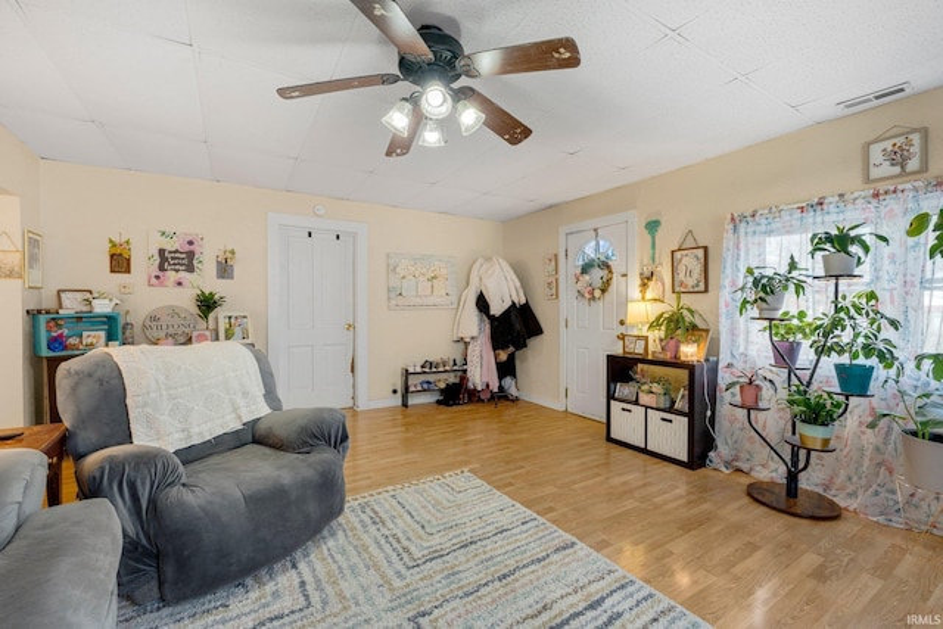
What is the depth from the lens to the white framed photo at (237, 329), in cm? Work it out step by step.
Opposite edges: (217, 327), (251, 327)
Actual span parallel to the image plane ~ 31.9 cm
Apparent span = 251 - 217 = 34 px
Focal length ~ 400 px
Distance = focal length * actual span / apparent span = 400 * 31.9 / 34 = 375.3 cm
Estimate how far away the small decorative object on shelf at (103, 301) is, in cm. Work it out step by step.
Opposite edges: (88, 301), (122, 301)
Actual span parallel to the image plane ~ 26.7 cm
Apparent span = 122 - 88 = 34 px
Distance = focal length * actual span / apparent span = 400 * 26.7 / 34 = 314.1 cm
